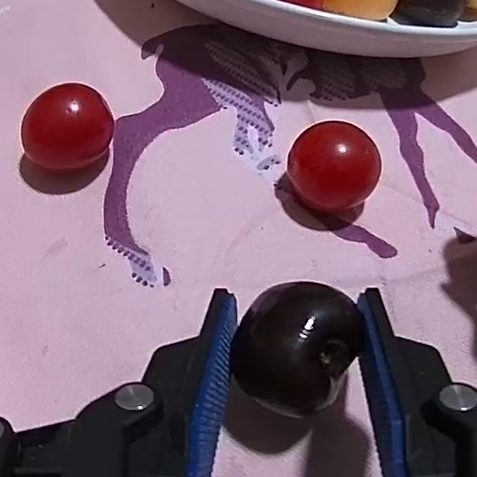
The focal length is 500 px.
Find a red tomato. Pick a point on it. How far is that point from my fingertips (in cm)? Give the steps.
Where the fingertips would meet: pixel (293, 312), depth ≈ 13.1 cm
Red tomato: pixel (334, 163), depth ≈ 15.4 cm
Ahead = object depth - fingertip depth = 15.4 - 13.1 = 2.3 cm
Right of the fingertips ≈ 1.3 cm
Down from the fingertips ≈ -4.1 cm
Straight-line distance = √(ahead² + right² + down²) = √(2.3² + 1.3² + (-4.1)²) = 4.9 cm
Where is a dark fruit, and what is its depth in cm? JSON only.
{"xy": [294, 348], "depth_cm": 10.1}
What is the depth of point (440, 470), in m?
0.064
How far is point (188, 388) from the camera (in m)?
0.084
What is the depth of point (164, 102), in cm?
18.6
